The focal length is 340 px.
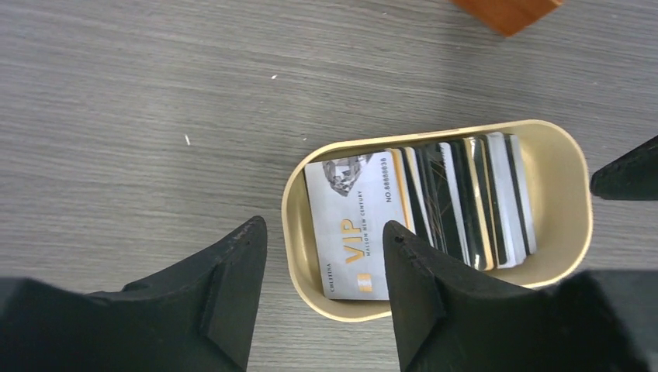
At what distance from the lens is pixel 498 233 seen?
0.21 m

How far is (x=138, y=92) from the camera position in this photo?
0.21m

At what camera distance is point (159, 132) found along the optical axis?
21.3 cm

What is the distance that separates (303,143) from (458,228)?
0.11 metres

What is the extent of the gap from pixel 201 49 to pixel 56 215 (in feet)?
0.45

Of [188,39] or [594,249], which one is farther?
[594,249]

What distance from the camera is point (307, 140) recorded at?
0.738 feet

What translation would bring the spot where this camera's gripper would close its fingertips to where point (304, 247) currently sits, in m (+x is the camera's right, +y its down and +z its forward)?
(-0.013, 0.021, 0.069)

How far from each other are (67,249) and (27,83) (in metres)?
0.10

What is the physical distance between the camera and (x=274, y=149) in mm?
222

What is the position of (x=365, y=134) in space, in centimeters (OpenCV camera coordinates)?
(2.5, -3.7, 23.0)

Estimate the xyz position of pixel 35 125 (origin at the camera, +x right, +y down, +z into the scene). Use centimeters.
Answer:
(-18.0, -3.8, 20.3)

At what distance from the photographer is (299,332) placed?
228 millimetres

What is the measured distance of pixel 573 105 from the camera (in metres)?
0.25

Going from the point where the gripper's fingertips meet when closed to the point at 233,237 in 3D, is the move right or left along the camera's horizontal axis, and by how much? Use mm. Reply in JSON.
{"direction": "left", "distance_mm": 31}

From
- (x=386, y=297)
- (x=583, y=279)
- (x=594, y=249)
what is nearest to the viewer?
(x=583, y=279)

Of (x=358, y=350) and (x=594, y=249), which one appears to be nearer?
(x=358, y=350)

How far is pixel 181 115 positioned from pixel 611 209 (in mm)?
324

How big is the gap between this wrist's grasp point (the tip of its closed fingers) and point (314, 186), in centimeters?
5.5

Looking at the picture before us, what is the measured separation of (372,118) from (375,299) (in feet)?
0.39

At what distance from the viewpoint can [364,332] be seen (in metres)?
0.23

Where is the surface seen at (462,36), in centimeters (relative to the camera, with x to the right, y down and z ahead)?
(9.6, -10.9, 23.7)

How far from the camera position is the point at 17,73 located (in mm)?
201

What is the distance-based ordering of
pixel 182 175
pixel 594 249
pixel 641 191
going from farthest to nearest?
pixel 594 249 > pixel 182 175 > pixel 641 191

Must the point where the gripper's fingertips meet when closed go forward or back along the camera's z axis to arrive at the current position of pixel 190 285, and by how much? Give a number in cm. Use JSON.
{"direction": "back", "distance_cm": 7.4}

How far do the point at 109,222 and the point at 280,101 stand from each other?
5.24 inches

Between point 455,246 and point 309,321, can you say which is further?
point 309,321
